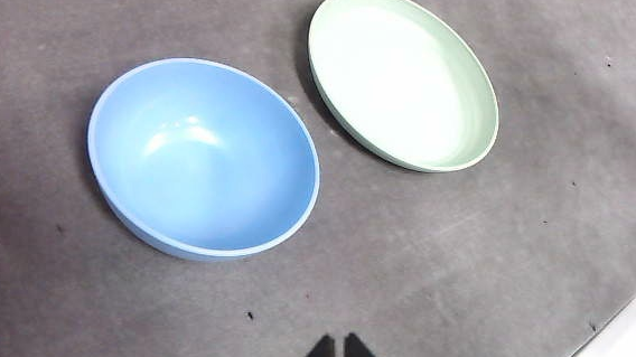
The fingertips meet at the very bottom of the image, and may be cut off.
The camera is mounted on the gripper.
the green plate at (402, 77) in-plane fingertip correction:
Right 59 mm, up 35 mm.
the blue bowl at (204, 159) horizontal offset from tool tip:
Left 95 mm.
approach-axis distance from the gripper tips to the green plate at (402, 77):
410 mm.
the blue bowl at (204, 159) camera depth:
350 mm.
